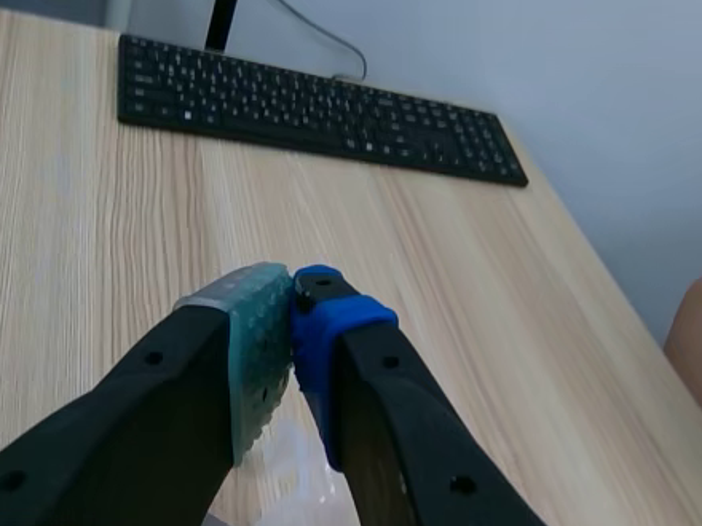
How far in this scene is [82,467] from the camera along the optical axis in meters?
0.066

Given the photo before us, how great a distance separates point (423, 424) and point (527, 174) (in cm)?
65.5

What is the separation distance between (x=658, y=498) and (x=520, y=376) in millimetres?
125

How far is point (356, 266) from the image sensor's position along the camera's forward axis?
48.6 centimetres

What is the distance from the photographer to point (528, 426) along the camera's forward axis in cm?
43.6

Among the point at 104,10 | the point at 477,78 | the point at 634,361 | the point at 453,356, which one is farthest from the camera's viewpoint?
the point at 104,10

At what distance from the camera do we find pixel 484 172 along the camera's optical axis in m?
0.638

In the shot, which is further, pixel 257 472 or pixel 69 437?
pixel 257 472

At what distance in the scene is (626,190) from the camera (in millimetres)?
728

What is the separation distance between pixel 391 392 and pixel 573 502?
379 millimetres

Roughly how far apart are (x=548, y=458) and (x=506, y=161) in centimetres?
34.4

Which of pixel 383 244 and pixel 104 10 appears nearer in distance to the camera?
pixel 383 244

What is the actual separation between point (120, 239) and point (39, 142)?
108 millimetres

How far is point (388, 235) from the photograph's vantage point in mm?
528

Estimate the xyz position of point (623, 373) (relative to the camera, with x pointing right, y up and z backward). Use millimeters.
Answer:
(226, -92, -515)

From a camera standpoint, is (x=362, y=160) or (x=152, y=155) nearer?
(x=152, y=155)

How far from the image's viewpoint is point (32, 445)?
2.71 inches

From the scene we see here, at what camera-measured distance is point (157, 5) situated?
90.0 cm

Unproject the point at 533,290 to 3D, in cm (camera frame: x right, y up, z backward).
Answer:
(16.1, -2.5, -55.0)

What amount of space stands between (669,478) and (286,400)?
0.962 ft

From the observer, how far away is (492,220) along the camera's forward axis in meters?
0.602

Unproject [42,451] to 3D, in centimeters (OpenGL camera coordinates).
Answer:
(-3.4, -2.1, -6.8)

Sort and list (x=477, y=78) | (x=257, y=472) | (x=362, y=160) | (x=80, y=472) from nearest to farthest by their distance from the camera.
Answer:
(x=80, y=472) → (x=257, y=472) → (x=362, y=160) → (x=477, y=78)
